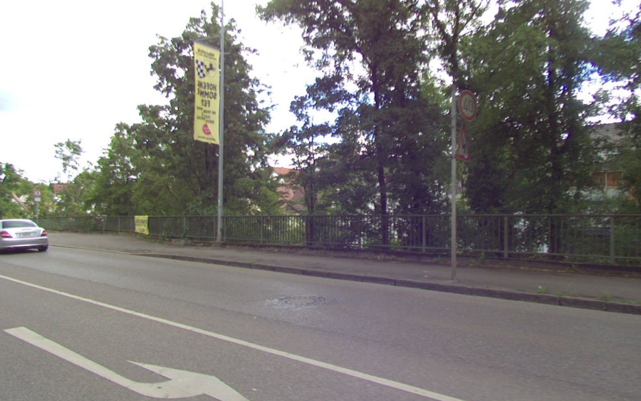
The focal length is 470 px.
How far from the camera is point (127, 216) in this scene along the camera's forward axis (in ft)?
101

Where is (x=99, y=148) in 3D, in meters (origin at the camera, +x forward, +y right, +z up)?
(35.92, -16.98, 3.91)

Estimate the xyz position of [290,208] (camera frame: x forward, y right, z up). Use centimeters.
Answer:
(1943, -124, -32)

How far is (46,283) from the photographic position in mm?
10259

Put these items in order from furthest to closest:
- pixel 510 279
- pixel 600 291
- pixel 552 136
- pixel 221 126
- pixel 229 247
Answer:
1. pixel 221 126
2. pixel 229 247
3. pixel 552 136
4. pixel 510 279
5. pixel 600 291

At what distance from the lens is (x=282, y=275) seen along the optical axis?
36.0 ft

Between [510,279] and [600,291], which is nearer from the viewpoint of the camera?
[600,291]

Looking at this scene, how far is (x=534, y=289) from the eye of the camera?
25.8 feet

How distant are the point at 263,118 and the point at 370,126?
8.77 m

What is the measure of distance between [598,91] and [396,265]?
6.46m

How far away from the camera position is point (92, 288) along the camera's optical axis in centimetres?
955

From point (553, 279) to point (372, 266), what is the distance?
401 cm

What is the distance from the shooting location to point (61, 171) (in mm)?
42625

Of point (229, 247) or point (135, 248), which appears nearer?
point (229, 247)

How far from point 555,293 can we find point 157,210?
29362 millimetres

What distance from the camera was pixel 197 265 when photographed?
1319cm

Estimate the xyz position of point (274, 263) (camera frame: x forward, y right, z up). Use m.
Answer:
(12.11, -1.21, -1.59)

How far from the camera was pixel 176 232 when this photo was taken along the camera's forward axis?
67.4 ft

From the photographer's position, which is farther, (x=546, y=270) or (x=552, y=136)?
(x=552, y=136)

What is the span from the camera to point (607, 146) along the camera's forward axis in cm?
1144

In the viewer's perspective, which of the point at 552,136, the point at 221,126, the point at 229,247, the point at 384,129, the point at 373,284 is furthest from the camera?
the point at 221,126

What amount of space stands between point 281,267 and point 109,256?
8.00 m

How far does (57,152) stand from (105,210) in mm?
14935
